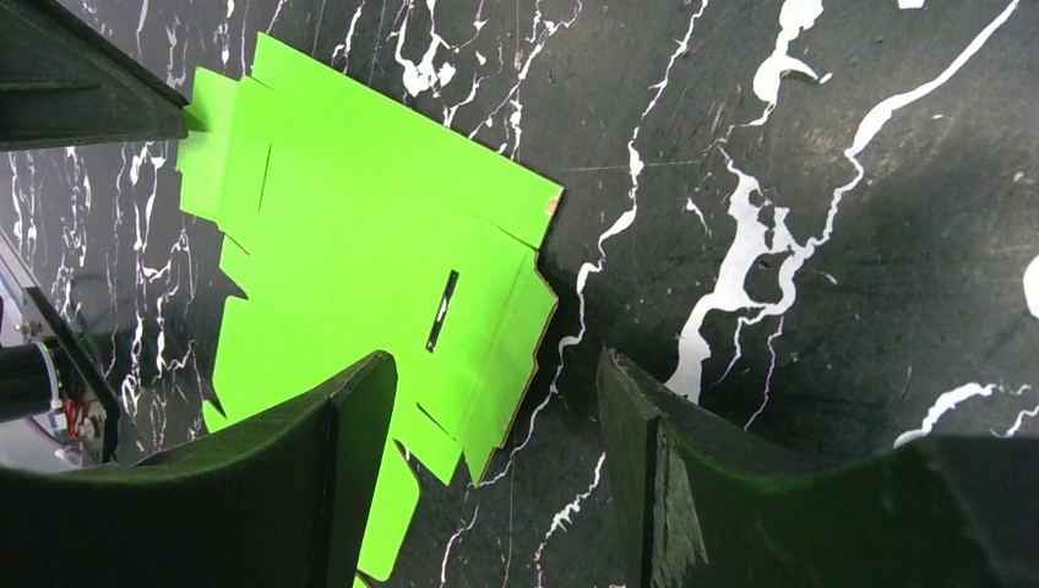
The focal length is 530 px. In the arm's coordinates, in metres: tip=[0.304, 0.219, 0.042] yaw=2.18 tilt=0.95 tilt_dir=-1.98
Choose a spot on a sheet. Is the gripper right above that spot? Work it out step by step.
Sheet: at (355, 245)
Going straight down, the gripper lands at: (539, 347)
Gap right in the image ≈ -0.090 m
Gap up in the image ≈ 0.032 m
Image right, in the arm's axes = (cos(yaw), sin(yaw)) = (cos(2.18), sin(2.18)) = (-0.572, 0.820)
Image up, in the arm's axes = (-sin(yaw), cos(yaw)) = (-0.820, -0.572)
Move = gap right × image right + gap up × image up = -0.090 × (-0.572, 0.820) + 0.032 × (-0.820, -0.572) = (0.025, -0.092) m
New position = tip + move = (0.304, 0.219) + (0.025, -0.092) = (0.329, 0.127) m
Distance to move = √(0.025² + (-0.092)²) = 0.095 m
Lined up (within 0.02 m)? 0.095 ≥ 0.02, so no
